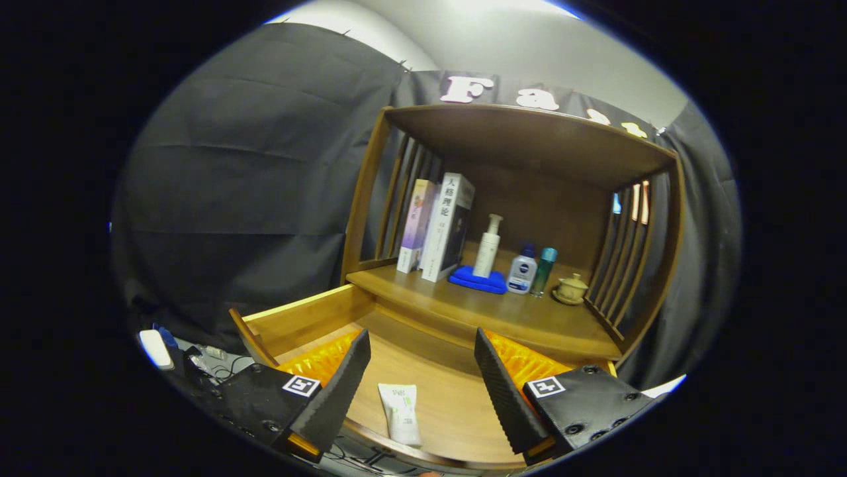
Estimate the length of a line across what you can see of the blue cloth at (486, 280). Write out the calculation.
Real span: about 12.2 cm
Edges: (453, 273), (505, 284)
Span in the image = sqrt((505 - 453)^2 + (284 - 273)^2) = 53 px
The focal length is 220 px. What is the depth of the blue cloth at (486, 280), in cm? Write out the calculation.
Distance = focal length * real span / span in the image = 220 * 12.2 / 53 = 50.6 cm
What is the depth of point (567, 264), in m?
0.526
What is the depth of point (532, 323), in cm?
32.0
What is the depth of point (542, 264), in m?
0.472
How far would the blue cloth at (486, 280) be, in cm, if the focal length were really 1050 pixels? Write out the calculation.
Distance = focal length * real span / span in the image = 1050 * 12.2 / 53 = 241.7 cm
